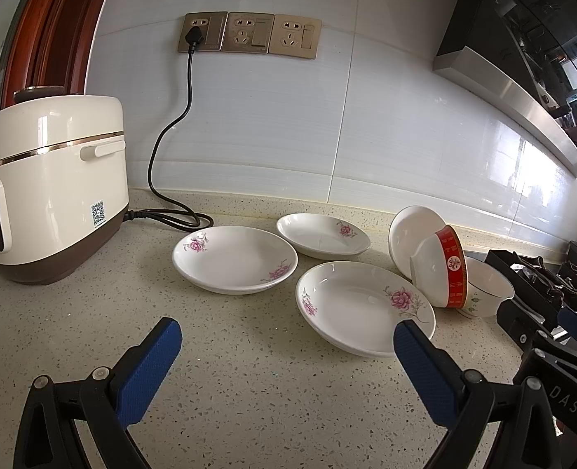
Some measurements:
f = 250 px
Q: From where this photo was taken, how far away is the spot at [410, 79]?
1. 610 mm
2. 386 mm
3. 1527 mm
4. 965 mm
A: 2
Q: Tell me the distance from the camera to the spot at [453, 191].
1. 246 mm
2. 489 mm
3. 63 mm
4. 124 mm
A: 2
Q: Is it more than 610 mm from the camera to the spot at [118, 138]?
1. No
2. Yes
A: 1
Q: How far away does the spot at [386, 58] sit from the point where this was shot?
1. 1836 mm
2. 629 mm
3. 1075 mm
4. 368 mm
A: 4
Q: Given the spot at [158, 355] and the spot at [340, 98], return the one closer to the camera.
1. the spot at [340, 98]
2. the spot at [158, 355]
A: 2
